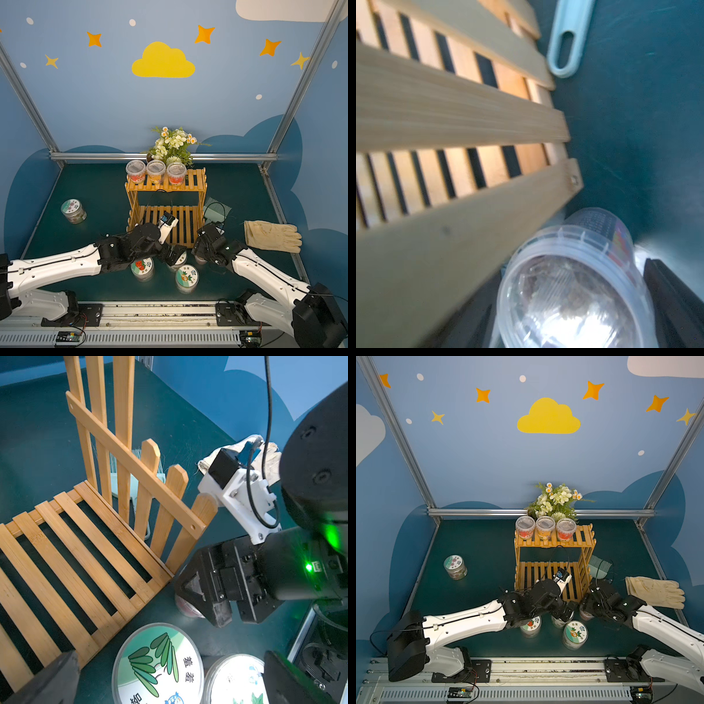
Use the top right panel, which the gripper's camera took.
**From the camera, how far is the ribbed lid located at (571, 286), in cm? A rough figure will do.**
8 cm or so.

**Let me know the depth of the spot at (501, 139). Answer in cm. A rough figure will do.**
8 cm or so.

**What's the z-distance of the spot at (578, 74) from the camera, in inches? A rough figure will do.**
Roughly 5 in.

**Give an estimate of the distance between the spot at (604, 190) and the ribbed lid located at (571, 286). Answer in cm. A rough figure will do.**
Around 7 cm.

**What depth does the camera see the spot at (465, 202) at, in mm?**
I'd estimate 58 mm.

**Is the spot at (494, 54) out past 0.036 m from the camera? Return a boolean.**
True

